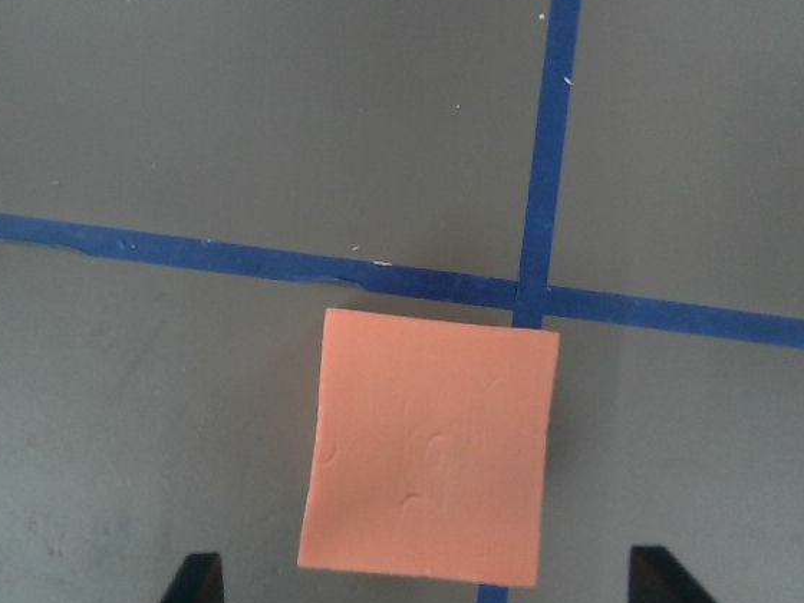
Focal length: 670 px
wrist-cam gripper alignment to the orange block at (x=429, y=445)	Right 2 millimetres, then up 29 millimetres
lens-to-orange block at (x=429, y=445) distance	159 millimetres
